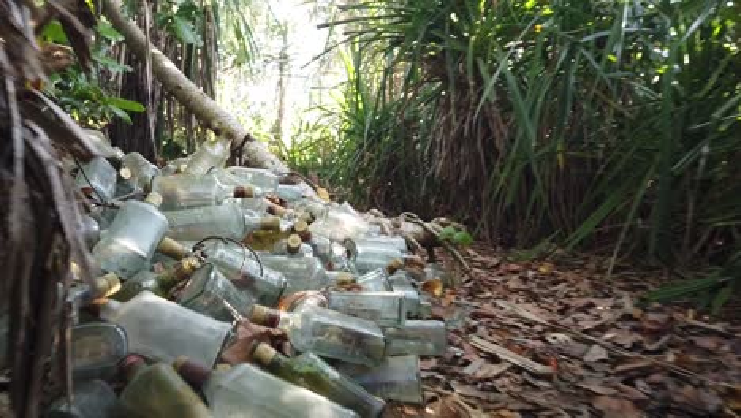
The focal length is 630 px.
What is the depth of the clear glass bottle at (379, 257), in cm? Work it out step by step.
Opposite edges: (353, 266), (403, 251)
True size ≈ 16.0 cm
Size in the image = √((403 - 353)² + (266 - 251)²) = 52 px
Depth = focal length · true size / size in the image = 630 · 16.0 / 52 = 193.8 cm
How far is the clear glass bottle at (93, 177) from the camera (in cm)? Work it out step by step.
Opposite edges: (99, 156), (99, 202)
True size ≈ 12.9 cm
Size in the image = 202 - 156 = 46 px
Depth = focal length · true size / size in the image = 630 · 12.9 / 46 = 176.7 cm
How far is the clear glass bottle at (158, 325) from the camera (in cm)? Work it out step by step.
Opposite edges: (101, 307), (219, 354)
True size ≈ 21.7 cm
Size in the image = √((219 - 101)² + (354 - 307)²) = 127 px
Depth = focal length · true size / size in the image = 630 · 21.7 / 127 = 107.6 cm
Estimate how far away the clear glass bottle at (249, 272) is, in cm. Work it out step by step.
Opposite edges: (205, 242), (282, 295)
True size ≈ 21.1 cm
Size in the image = √((282 - 205)² + (295 - 242)²) = 93 px
Depth = focal length · true size / size in the image = 630 · 21.1 / 93 = 142.9 cm
